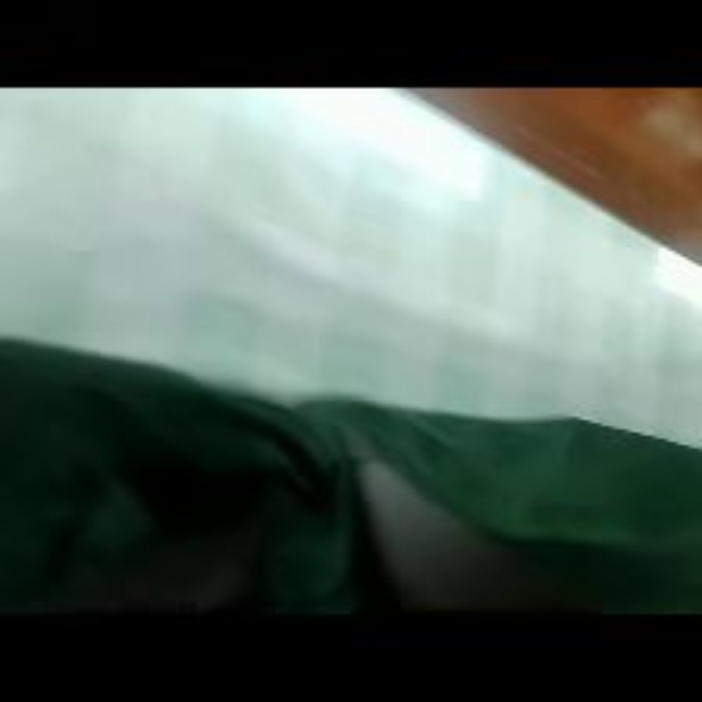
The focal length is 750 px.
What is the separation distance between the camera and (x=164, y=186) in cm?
32.2

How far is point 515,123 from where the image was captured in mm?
461

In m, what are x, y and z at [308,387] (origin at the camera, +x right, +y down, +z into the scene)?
(-0.009, 0.011, 0.361)

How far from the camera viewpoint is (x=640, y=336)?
549 mm

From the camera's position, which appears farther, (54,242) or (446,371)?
(446,371)

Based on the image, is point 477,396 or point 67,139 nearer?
point 67,139

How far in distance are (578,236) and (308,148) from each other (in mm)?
225

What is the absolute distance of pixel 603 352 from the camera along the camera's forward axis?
0.518 metres

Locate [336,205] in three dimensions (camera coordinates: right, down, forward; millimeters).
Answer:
(5, -80, 380)

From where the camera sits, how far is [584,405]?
499 mm

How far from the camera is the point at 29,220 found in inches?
11.23

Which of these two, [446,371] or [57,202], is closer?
[57,202]

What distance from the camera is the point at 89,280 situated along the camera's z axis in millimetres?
298

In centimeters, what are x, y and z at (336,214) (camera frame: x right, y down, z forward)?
(0.5, -7.5, 37.9)

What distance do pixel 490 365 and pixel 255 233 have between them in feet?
0.564

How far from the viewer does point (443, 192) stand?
42.9 centimetres

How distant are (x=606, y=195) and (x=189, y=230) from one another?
33.2cm

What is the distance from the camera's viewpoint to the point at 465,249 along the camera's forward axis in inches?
17.17

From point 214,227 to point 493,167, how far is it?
0.204 meters

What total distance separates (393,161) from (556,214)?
0.144m

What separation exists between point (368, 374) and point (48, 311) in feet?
0.532
